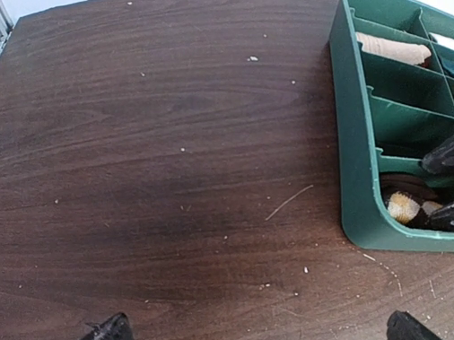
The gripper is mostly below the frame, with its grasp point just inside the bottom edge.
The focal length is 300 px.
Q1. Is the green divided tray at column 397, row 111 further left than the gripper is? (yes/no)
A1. no

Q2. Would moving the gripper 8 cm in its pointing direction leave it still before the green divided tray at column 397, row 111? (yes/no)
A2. yes

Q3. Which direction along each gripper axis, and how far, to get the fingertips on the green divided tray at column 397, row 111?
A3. 12.4 cm right, 3.7 cm up, 19.3 cm forward

